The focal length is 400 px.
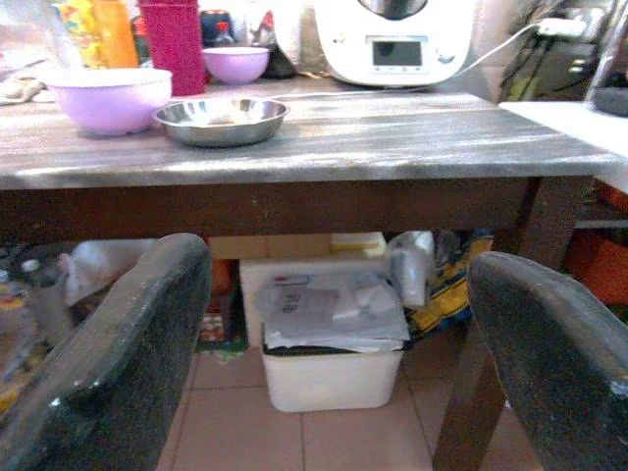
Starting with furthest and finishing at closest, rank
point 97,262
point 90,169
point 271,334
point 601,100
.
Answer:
1. point 97,262
2. point 271,334
3. point 601,100
4. point 90,169

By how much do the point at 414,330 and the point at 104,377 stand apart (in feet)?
3.299

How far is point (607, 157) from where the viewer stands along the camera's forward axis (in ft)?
1.395

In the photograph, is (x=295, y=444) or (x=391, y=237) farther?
(x=391, y=237)

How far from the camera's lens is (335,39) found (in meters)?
0.744

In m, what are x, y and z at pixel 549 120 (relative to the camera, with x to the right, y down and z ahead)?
(0.350, -0.175, 0.608)

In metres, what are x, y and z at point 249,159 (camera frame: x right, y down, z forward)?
(-0.072, -0.076, 0.407)

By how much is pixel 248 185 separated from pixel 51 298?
0.781 metres

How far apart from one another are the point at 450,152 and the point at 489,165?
4.4 cm

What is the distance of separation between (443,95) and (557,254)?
0.366 metres

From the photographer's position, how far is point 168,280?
0.075 metres

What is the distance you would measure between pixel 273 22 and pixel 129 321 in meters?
0.956

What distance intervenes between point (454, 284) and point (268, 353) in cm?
42.9

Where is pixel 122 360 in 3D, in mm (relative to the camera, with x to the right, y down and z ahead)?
(-29, 19, 58)

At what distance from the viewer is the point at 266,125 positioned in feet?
1.416

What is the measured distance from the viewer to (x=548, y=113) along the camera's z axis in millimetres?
648

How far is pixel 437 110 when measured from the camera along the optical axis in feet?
2.041

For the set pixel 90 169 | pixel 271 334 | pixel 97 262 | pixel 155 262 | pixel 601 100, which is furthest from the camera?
pixel 97 262

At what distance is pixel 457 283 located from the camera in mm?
870

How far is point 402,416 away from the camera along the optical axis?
0.941 m

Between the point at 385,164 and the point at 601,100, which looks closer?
the point at 385,164

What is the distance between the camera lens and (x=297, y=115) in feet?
1.876
